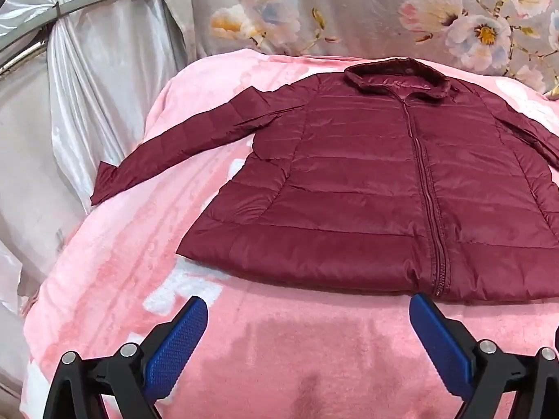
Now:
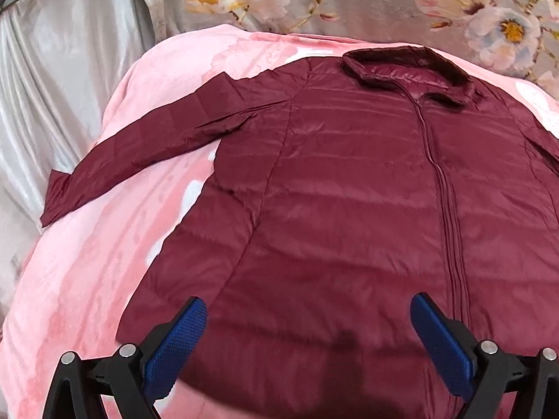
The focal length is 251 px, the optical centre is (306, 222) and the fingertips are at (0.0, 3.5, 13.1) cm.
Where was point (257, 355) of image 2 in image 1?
[291, 242]
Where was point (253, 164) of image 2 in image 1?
[282, 144]
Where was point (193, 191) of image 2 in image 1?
[237, 165]
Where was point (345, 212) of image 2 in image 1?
[348, 164]
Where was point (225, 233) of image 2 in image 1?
[265, 182]
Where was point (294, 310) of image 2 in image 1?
[316, 215]
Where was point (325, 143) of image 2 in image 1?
[333, 130]
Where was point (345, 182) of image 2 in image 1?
[348, 149]
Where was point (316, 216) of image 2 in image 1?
[329, 167]
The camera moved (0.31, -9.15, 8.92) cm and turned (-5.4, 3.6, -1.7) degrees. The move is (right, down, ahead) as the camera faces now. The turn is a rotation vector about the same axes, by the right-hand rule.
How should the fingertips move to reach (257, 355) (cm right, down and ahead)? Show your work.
Same point in image 1: (291, 242)
Lens distortion: too large to triangulate
Depth: about 14.1 cm
Right of the camera: about -3.1 cm
Down from the camera: about 8.5 cm
From the fingertips = (right, down, depth) - fingertips = (-3.1, 8.5, 14.1) - (0.0, 3.5, 13.1) = (-3.1, 5.0, 1.0) cm
Between the fingers? no
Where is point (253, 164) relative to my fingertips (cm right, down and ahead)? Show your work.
Same point in image 1: (282, 144)
Lens distortion: small
Corrected for the turn = (282, 144) rotated by (5.4, -3.6, 1.7) degrees = (268, 115)
Disparity in y = 115 - 164 = -49 px
Pixels from centre = 115 - 222 = -107 px
Depth = (focal length * move down - pixels from centre * move ahead) / disparity = (251 * (-9.15) - (-107) * 8.92) / (-49) = (-2296.65 - (-954.44)) / (-49) = -1342.21 / (-49) = 27.4 cm
Right of the camera: about -6.0 cm
Down from the camera: about -6.6 cm
From the fingertips = (right, down, depth) - fingertips = (-6.0, -6.6, 27.4) - (0.0, 3.5, 13.1) = (-6.0, -10.1, 14.3) cm
Between the fingers? no
